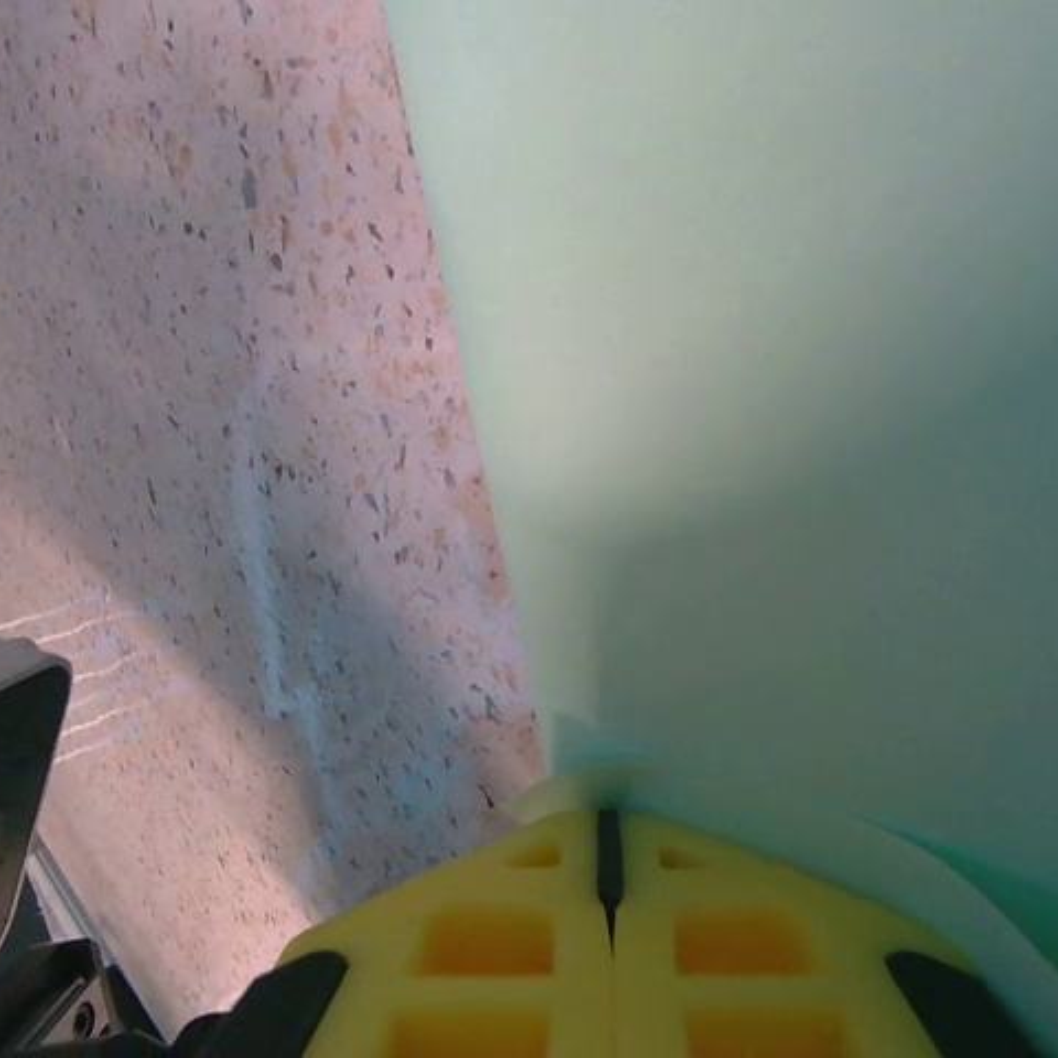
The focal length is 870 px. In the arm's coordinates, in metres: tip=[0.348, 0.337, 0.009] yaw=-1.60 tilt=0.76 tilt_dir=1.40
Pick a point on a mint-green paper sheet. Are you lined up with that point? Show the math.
Mint-green paper sheet: at (880, 320)
Going straight down, the gripper lands at: (626, 850)
Offset right in the image ≈ 0.024 m
Offset up in the image ≈ 0.058 m
Image right, in the arm's axes = (cos(yaw), sin(yaw)) = (cos(-1.60), sin(-1.60)) = (-0.029, -1.000)
Image up, in the arm's axes = (-sin(yaw), cos(yaw)) = (1.000, -0.029)
Move = offset right * image right + offset up * image up = 0.024 * (-0.029, -1.000) + 0.058 * (1.000, -0.029) = (0.057, -0.026) m
New position = tip + move = (0.348, 0.337) + (0.057, -0.026) = (0.405, 0.311) m
Length of the move = sqrt(0.057^2 + (-0.026)^2) = 0.063 m
Lined up (within 0.02 m)? 0.063 >= 0.02, so no
